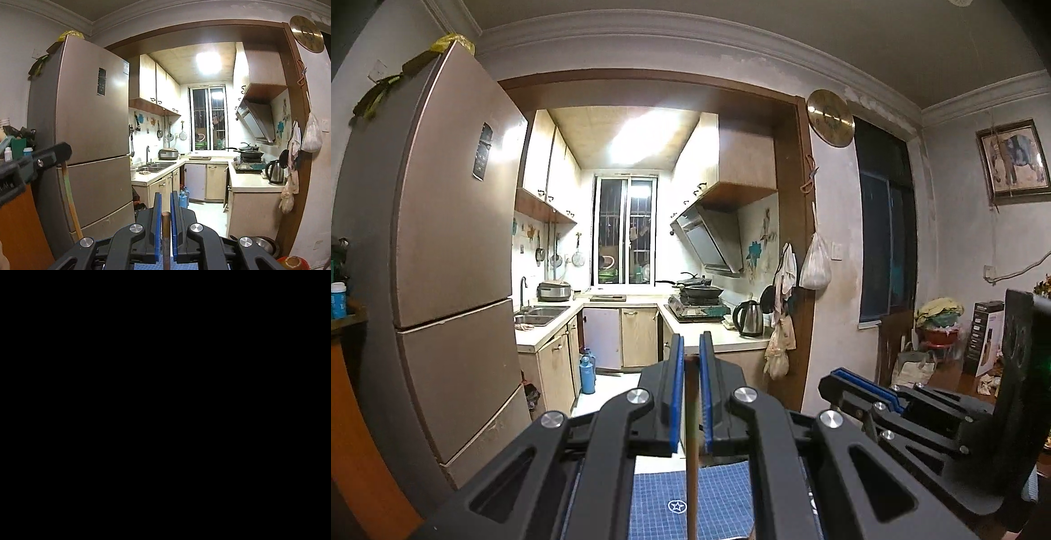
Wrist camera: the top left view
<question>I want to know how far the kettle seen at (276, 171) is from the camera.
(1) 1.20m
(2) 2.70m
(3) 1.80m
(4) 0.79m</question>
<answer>(1) 1.20m</answer>
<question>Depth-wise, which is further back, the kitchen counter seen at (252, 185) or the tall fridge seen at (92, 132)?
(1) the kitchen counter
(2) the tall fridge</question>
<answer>(1) the kitchen counter</answer>
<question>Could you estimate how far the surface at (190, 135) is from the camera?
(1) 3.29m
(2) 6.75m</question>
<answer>(1) 3.29m</answer>
